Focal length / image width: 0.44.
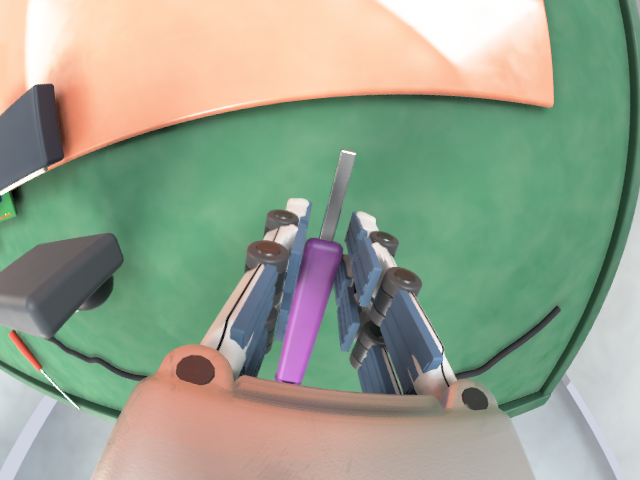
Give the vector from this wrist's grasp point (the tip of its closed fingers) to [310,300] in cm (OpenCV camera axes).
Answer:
(-0.7, 2.6, 1.8)

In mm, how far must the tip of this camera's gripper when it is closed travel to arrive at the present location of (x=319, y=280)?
17

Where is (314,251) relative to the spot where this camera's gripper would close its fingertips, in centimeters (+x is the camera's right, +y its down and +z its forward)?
(-0.5, -0.4, 0.3)

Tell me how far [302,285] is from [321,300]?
1.6 centimetres

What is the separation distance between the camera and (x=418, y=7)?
142mm

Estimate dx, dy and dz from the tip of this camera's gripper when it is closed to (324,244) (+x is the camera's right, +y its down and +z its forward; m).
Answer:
(0.001, -0.008, 0.003)

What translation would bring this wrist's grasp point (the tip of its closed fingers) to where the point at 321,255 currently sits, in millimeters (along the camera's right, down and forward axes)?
(-1, -2, 4)

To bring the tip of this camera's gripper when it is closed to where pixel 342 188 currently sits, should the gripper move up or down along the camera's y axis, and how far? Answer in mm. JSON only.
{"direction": "up", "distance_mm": 37}

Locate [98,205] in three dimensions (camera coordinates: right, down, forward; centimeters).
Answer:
(-22.4, -3.5, 22.1)

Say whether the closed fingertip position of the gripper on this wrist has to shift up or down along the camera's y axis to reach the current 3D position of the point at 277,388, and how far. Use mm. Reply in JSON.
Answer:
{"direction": "down", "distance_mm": 20}

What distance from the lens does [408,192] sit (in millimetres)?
216

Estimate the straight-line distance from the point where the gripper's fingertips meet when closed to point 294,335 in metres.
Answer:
0.065

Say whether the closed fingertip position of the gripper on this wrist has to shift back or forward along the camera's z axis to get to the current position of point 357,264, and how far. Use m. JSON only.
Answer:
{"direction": "back", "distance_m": 0.025}

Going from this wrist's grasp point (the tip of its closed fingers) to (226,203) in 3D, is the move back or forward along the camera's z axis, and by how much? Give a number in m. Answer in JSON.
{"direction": "forward", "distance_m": 0.073}

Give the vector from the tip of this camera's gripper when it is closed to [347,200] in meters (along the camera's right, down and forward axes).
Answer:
(0.020, -0.042, 0.071)

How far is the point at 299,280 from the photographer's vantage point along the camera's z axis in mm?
162

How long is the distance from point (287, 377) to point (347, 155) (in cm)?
16.9

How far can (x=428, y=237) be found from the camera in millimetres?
233

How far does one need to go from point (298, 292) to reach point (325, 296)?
0.016 m

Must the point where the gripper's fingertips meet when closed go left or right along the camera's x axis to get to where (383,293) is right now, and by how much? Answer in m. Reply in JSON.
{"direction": "right", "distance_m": 0.021}
